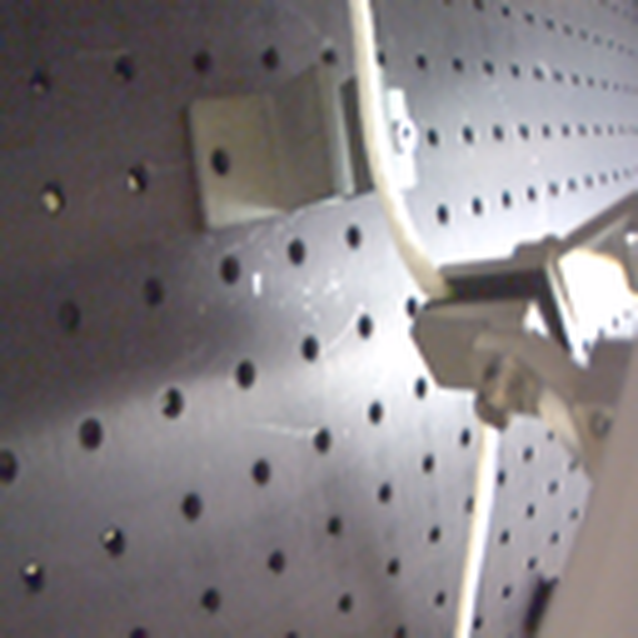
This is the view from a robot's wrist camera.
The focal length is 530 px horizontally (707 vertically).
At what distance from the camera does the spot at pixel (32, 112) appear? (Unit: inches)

5 inches

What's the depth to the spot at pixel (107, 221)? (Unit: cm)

13 centimetres

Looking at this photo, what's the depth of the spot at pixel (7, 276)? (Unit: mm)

118 millimetres

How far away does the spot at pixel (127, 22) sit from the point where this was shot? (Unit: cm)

13 centimetres

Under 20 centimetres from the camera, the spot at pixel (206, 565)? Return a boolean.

true

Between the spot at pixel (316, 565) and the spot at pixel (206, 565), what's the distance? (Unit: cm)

4 centimetres

